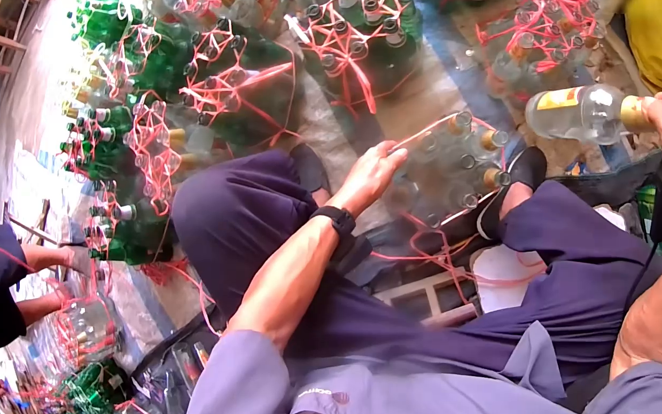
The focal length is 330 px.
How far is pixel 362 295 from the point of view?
47.2cm

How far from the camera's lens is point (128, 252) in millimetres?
796

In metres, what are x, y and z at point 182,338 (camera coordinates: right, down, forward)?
(-0.504, 0.417, 0.934)

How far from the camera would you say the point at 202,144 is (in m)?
0.748

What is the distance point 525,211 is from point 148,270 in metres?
1.075

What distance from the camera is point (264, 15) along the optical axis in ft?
2.366

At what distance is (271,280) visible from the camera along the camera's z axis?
13.82 inches

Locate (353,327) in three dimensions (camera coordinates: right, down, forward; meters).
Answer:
(0.026, 0.175, 0.459)

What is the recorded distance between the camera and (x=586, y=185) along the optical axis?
0.626 metres

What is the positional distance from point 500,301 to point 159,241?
3.026 feet

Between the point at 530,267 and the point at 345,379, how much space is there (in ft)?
1.913

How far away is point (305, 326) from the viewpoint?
44.4 cm

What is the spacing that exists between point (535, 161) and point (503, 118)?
13.2 cm

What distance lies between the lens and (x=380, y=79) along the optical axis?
0.671m

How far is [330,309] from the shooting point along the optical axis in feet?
1.480

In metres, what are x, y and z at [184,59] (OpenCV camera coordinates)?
(-0.378, -0.342, 0.693)
